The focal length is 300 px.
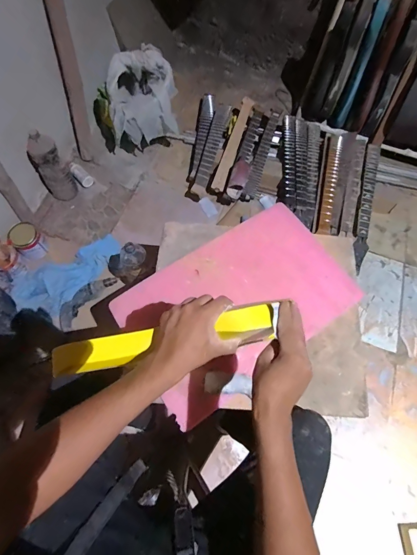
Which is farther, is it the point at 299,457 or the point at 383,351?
the point at 383,351

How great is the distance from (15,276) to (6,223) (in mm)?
193

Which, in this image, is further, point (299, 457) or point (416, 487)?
point (416, 487)

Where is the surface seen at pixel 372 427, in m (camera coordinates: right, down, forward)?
(0.549, 0.505, 1.015)

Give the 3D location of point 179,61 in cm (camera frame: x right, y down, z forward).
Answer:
(-16.8, -125.1, 175.0)

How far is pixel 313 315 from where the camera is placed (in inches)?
28.08

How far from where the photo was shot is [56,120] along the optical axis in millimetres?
1193

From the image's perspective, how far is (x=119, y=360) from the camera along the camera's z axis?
0.455 m

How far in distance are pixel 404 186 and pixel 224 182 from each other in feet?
2.684

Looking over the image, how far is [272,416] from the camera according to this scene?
396 mm

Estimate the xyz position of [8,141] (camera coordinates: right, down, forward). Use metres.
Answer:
(-0.677, -0.460, 1.026)

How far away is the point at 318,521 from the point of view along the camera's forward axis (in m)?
0.930

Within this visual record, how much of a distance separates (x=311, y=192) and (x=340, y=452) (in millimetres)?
973

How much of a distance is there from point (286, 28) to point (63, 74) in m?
1.086

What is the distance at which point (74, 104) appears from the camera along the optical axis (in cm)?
124.5

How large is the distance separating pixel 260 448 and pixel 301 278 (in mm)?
449

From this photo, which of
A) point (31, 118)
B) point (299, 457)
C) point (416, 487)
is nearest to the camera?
point (299, 457)

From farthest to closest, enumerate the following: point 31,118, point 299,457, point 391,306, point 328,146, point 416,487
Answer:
point 328,146 > point 391,306 > point 31,118 > point 416,487 > point 299,457

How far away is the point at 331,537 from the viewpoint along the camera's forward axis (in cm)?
91.5

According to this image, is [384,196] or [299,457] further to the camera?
[384,196]

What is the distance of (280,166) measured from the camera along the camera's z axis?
137.8cm

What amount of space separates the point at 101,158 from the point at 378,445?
1.552 meters

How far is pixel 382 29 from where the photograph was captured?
45.32 inches
